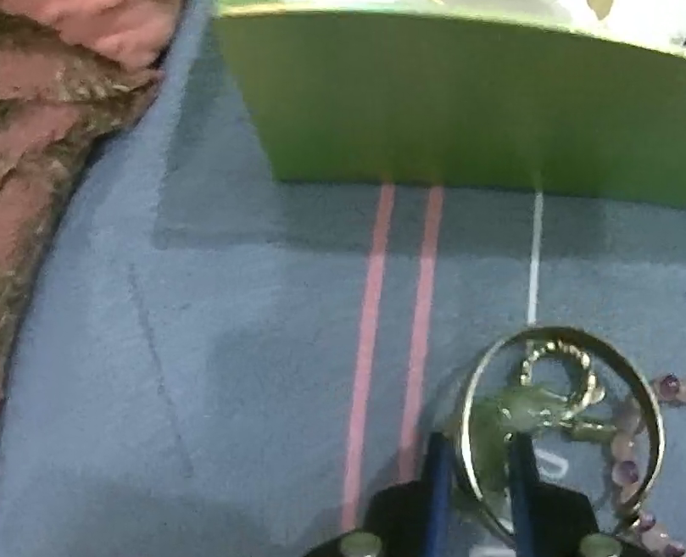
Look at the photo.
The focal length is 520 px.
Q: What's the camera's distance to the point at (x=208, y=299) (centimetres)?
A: 15.0 centimeters
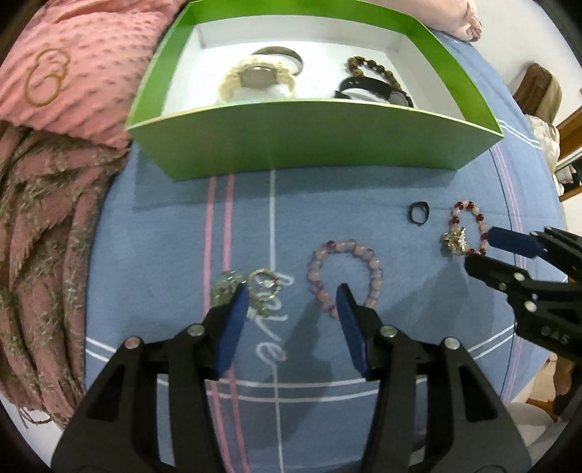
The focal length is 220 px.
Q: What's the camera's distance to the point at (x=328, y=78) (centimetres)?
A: 19.1 centimeters
